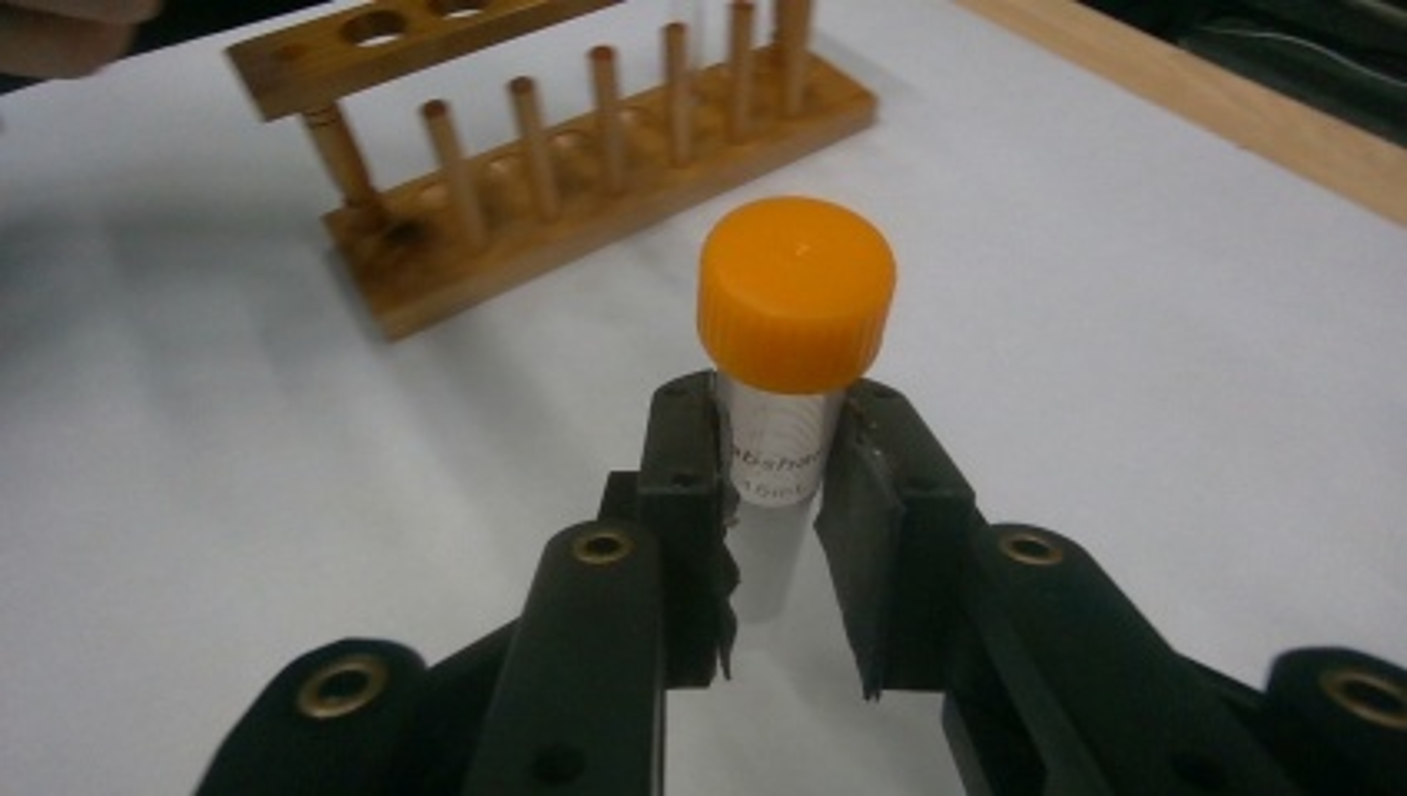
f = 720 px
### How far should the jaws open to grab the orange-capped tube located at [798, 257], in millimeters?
16 mm

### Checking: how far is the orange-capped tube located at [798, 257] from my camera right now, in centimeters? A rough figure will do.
6 cm

